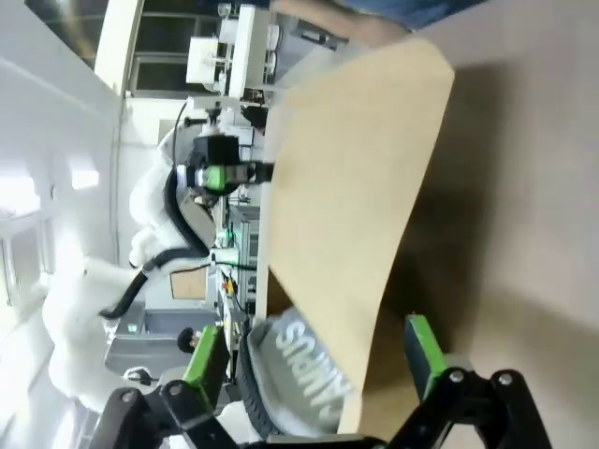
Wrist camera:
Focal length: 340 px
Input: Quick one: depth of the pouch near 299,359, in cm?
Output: 31.0 centimeters.
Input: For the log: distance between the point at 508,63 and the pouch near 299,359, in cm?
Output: 30.3 centimeters.
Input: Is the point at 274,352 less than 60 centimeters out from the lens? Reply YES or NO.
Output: YES.
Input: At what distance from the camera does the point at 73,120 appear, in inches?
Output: 120.3 inches.
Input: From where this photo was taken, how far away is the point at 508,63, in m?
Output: 0.172 meters.
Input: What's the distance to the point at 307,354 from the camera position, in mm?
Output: 317 millimeters.
